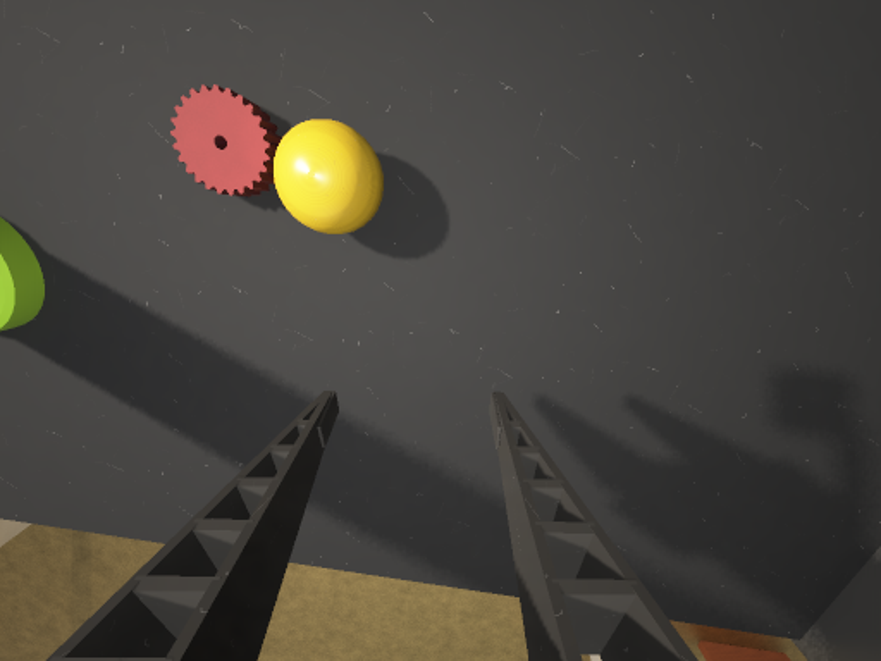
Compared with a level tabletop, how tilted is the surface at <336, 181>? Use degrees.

23

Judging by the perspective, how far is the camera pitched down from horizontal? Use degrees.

71

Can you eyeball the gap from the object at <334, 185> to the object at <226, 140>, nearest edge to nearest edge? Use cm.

1.2

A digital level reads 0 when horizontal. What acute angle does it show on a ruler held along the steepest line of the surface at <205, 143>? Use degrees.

1

